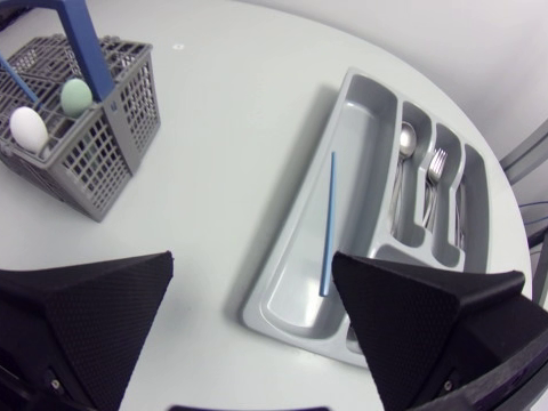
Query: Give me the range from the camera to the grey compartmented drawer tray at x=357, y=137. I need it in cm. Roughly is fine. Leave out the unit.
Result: 35
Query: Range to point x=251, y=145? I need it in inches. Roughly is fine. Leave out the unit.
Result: 12
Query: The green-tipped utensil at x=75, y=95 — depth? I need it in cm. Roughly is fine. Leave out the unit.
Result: 13
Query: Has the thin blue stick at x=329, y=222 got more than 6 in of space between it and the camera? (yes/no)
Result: yes
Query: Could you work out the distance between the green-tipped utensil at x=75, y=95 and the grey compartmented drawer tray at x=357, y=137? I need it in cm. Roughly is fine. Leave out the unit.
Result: 34
